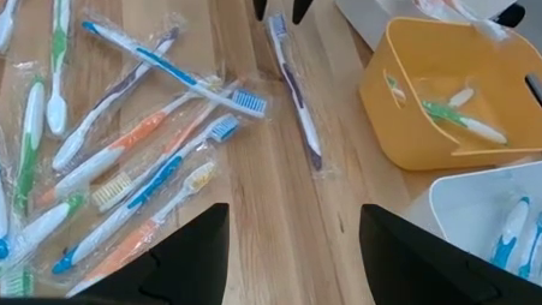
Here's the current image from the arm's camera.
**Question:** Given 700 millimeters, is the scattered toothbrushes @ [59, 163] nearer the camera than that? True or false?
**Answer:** True.

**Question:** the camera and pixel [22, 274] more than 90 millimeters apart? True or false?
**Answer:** True.

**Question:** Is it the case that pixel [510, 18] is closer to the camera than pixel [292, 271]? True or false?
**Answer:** False.

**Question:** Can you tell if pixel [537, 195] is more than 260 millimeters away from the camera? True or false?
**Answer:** True.

